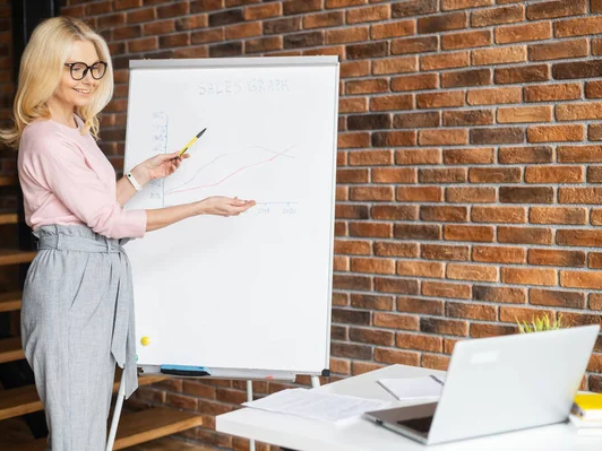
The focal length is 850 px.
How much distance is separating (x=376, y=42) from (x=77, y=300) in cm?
157

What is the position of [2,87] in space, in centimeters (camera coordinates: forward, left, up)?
(447, 157, 73)

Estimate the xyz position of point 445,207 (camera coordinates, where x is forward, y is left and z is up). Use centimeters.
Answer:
(313, -53, 7)

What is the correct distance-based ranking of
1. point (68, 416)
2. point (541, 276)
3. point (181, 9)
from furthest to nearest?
point (181, 9)
point (541, 276)
point (68, 416)

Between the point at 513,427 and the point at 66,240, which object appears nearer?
the point at 513,427

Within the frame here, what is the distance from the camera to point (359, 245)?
133 inches

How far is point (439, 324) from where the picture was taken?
125 inches

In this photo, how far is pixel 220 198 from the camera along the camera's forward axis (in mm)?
2567

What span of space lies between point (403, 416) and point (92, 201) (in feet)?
3.77

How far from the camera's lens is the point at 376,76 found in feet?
10.8

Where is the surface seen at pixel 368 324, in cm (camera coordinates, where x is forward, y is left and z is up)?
(337, -27, -40)

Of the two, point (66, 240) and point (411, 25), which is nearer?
point (66, 240)

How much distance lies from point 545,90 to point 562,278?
0.64m

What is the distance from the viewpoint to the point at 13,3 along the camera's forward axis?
429 centimetres

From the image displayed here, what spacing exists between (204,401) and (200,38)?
5.42 feet

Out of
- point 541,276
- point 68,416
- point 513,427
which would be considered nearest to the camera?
point 513,427

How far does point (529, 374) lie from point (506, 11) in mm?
1772

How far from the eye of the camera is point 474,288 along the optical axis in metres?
3.08

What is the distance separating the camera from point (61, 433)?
2.40 metres

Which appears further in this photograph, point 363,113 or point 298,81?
point 363,113

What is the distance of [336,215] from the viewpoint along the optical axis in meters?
3.45

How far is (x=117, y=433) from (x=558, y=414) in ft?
7.88

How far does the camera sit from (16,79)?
437cm
